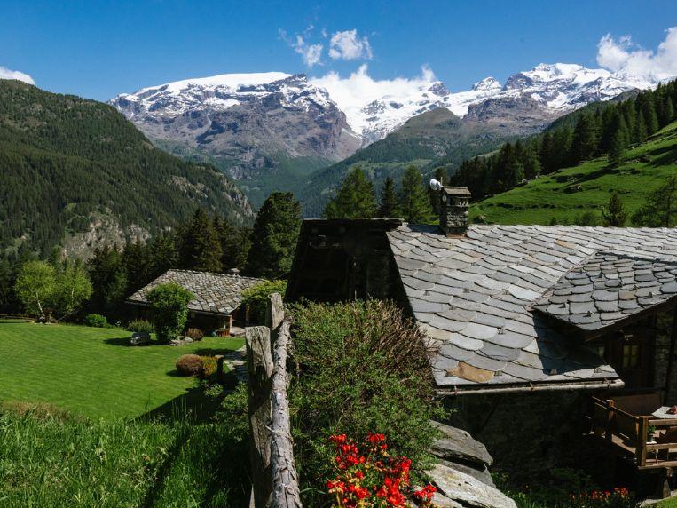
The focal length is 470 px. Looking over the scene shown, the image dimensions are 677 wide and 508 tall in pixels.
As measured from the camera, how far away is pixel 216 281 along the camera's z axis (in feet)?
191

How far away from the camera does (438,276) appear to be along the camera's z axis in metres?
12.2

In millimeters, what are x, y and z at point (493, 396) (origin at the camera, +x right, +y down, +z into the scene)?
(3221, 2938, 9620)

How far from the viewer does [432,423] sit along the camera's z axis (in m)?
6.17

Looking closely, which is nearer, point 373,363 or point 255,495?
point 255,495

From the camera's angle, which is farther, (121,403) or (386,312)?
(121,403)

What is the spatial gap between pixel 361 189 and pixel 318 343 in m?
70.5

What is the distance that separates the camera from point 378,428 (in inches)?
191

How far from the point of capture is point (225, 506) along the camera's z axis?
15.0ft

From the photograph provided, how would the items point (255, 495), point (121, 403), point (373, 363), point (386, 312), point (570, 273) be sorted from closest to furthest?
point (255, 495)
point (373, 363)
point (386, 312)
point (570, 273)
point (121, 403)

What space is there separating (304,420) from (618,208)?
246 feet

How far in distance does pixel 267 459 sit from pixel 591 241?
14.8m

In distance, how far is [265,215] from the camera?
69.8 meters

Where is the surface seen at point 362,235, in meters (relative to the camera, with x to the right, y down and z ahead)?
(0.72, -0.53, 13.64)

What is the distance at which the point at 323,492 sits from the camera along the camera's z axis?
3.97m

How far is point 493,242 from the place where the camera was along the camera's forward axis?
14313 mm

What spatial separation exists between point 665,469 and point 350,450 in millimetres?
9926

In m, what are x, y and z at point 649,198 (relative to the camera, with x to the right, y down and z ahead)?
(48.75, -8.62, 70.14)

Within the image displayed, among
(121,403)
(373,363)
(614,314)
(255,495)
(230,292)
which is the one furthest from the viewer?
(230,292)

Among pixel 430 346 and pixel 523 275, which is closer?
pixel 430 346

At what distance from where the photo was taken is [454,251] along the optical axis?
13422mm

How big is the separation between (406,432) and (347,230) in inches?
357

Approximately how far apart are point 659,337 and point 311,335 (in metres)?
10.2
